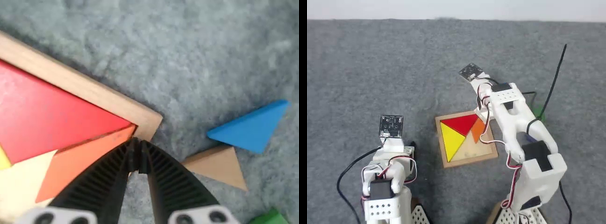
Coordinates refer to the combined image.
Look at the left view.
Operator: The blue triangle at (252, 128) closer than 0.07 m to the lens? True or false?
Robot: false
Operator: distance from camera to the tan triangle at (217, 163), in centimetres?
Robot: 13.0 cm
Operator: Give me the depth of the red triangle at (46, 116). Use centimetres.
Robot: 11.4 cm
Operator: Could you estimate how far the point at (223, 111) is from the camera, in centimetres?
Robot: 12.8 cm
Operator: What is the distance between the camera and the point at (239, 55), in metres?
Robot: 0.119 m
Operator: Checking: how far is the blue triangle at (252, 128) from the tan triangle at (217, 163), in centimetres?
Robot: 2.9 cm
